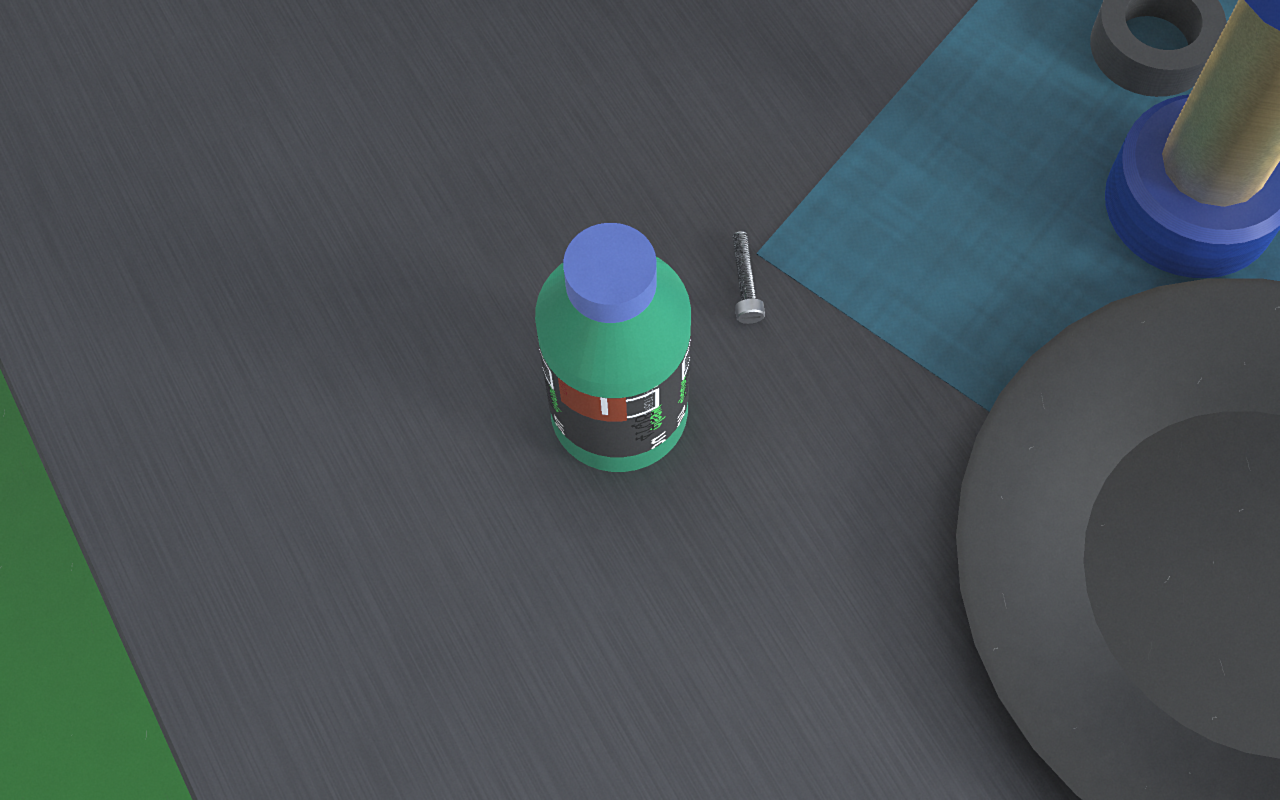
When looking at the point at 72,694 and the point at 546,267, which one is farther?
the point at 72,694

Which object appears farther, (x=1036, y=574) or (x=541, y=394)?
(x=541, y=394)

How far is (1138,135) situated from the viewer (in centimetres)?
62.2

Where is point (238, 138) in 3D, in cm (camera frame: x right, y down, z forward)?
(-16.9, -11.0, 66.9)

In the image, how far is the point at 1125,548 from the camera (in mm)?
585

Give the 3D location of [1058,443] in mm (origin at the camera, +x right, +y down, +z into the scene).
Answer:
(156, 16, 594)

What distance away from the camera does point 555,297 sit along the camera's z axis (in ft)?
1.74

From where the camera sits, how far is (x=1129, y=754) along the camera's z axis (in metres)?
0.55

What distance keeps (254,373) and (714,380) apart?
18.1cm

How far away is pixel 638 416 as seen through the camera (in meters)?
0.56

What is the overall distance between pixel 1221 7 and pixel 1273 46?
0.15 metres

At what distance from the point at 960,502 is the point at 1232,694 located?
116 millimetres

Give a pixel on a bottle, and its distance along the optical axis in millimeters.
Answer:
(615, 349), 524 millimeters

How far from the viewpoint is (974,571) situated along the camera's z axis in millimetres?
567

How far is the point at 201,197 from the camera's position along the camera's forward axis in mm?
658

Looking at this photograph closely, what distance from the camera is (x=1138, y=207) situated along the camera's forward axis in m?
0.61

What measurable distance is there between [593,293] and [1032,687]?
0.21 meters
